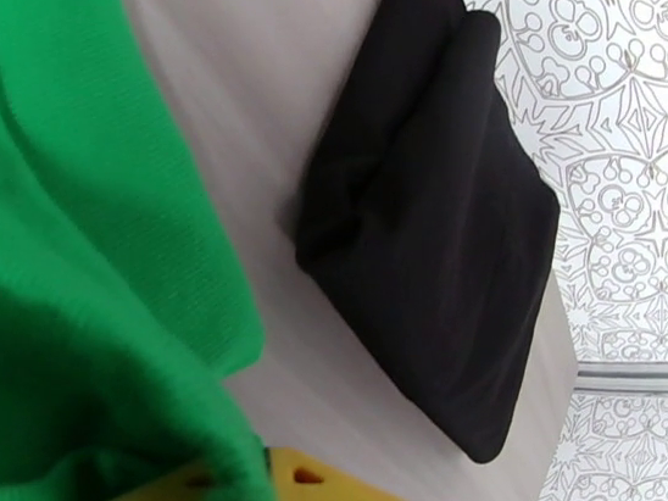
> Left or right in the image: which way should the black garment at (426, 232) be moved to line up with the gripper?
a) left
b) right
a) left
> Moving forward 20cm, would the gripper's fingertips stop short of the black garment at (426, 232)?
a) No
b) Yes
a) No
